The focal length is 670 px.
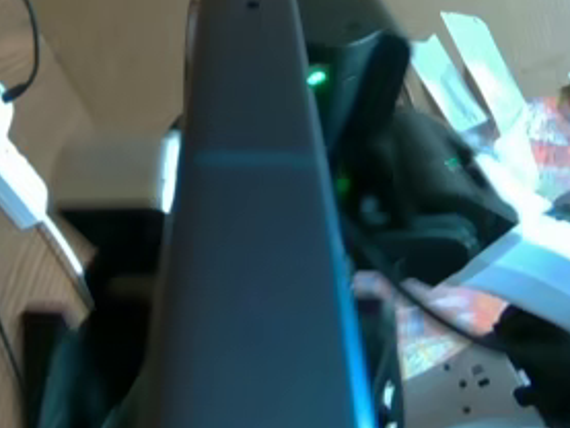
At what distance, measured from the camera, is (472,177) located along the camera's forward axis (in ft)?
1.072

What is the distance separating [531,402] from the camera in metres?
0.482

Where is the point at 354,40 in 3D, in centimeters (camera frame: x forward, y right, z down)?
(24.1, 2.5, -6.3)

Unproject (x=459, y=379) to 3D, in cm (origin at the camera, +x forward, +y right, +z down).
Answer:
(50.8, 12.2, 11.7)

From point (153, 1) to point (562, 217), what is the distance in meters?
0.671

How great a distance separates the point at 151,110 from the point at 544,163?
2.022 ft

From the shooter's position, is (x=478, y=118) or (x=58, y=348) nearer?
(x=58, y=348)

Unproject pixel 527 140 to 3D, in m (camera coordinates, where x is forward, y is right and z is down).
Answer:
(1.076, 0.368, -0.115)

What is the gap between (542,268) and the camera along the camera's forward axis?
0.378 metres

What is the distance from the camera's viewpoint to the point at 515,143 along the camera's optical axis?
107.5 centimetres

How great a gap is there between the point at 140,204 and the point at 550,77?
0.972 meters

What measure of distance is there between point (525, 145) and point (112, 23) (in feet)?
2.146

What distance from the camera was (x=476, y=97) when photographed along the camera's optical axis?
1.027 meters

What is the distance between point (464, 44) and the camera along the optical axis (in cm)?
98.3

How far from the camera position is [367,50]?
250 millimetres

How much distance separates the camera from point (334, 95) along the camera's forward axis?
25.1 centimetres

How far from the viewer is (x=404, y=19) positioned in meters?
0.956

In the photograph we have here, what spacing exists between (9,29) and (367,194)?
647 millimetres

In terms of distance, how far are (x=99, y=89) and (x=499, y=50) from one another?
1.912 feet
